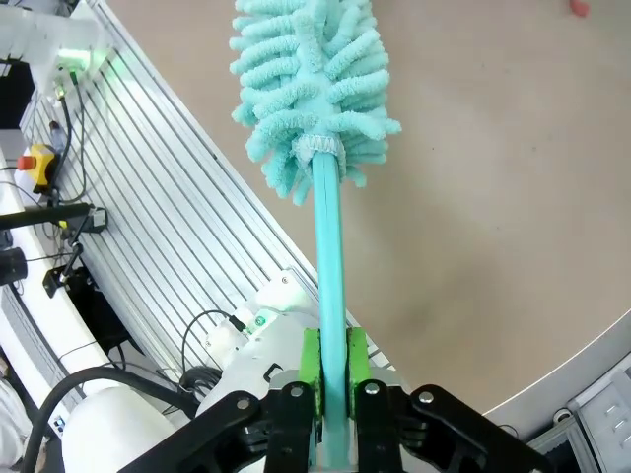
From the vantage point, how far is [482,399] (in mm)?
346

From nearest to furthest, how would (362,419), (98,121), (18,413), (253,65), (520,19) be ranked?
(362,419) < (253,65) < (520,19) < (98,121) < (18,413)

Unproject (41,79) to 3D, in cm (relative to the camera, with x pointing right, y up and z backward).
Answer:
(-54.5, 34.6, -54.3)

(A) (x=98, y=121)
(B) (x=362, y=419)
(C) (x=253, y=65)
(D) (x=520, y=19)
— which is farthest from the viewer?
(A) (x=98, y=121)

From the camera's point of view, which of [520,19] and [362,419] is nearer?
[362,419]

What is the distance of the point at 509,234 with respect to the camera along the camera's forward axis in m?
0.30

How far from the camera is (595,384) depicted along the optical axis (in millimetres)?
973

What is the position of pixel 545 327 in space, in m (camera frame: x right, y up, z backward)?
(0.245, -0.083, -0.303)

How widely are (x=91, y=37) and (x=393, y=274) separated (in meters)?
0.73

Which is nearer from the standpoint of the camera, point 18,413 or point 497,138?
point 497,138

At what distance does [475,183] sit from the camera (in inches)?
12.18

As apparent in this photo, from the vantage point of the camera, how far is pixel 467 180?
12.27 inches

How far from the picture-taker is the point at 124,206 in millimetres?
646

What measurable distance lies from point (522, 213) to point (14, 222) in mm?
617

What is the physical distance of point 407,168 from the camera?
0.33 m

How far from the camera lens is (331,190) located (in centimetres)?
12.9

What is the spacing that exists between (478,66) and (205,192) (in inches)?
18.37

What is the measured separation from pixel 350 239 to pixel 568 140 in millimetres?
245

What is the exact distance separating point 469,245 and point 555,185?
10.5cm

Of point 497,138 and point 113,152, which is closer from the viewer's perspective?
point 497,138

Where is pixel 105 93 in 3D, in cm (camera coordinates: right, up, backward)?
(-40.3, 31.1, -60.7)

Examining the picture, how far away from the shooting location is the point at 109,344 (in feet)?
2.23

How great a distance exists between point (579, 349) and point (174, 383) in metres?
0.70
